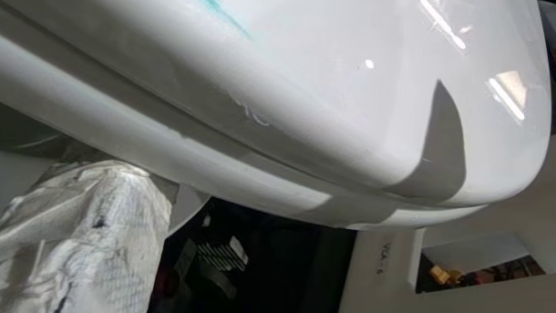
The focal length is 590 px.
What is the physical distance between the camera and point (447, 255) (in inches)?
16.62

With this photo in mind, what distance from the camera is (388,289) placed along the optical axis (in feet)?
1.299

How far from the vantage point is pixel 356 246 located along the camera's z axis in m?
0.440

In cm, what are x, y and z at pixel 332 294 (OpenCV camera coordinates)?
(3.9, 9.6, 42.0)

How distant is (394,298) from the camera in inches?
15.29

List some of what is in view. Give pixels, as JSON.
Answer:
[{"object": "lid", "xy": [368, 166]}]

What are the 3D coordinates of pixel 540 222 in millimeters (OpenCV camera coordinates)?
(174, 45, 378)

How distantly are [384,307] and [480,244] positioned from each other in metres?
0.084

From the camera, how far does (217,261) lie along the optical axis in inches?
24.63

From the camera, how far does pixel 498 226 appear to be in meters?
0.396

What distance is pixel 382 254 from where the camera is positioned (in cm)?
42.0

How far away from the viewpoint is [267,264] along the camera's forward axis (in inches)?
20.71
